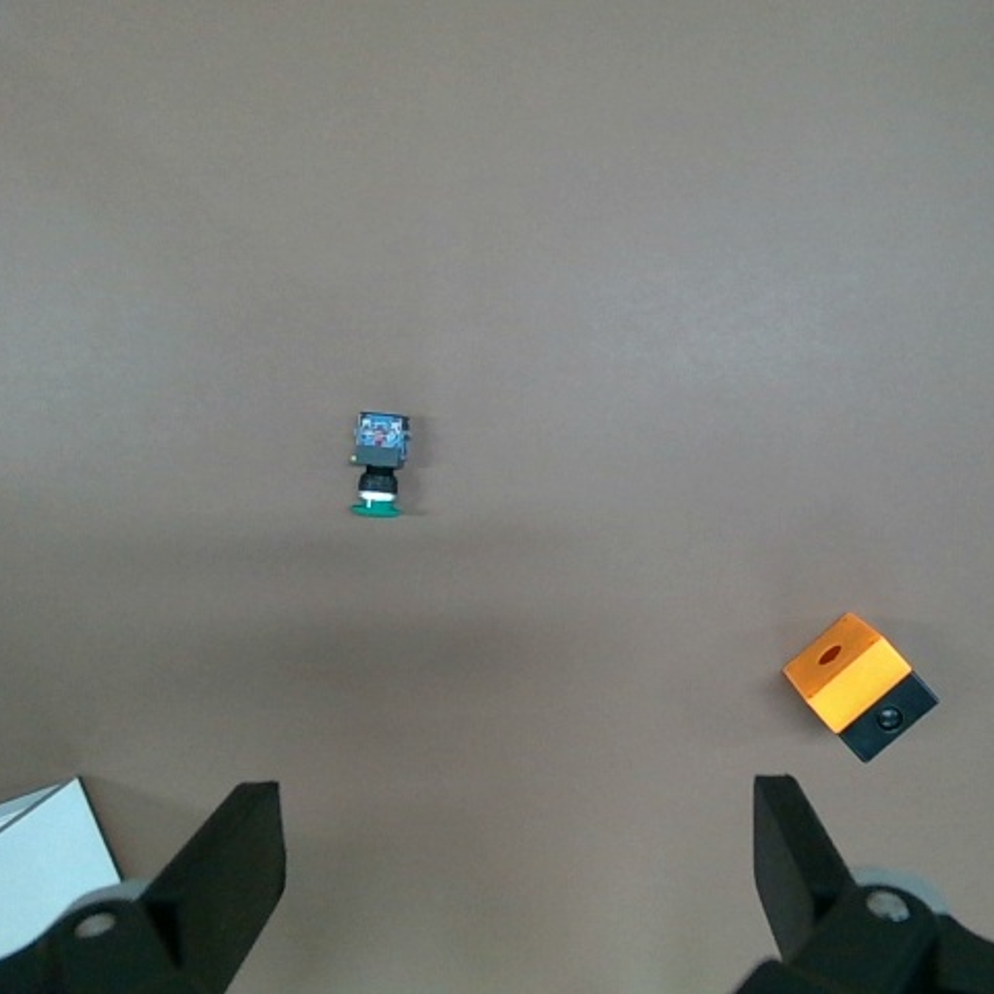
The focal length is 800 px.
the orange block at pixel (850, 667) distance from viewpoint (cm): 56.9
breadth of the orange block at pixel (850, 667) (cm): 6.9
